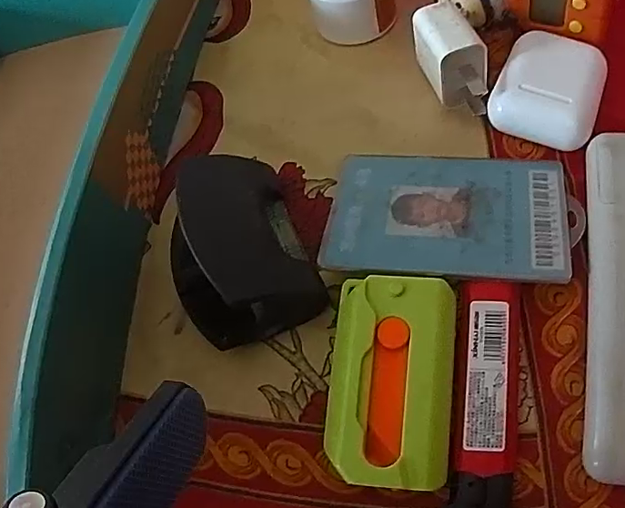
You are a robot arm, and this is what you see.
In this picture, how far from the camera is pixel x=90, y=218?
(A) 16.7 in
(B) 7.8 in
(B)
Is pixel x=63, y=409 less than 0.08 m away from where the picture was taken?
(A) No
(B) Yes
(A)
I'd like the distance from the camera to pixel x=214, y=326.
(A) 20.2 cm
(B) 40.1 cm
(A)
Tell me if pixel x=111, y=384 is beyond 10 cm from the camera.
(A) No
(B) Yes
(B)
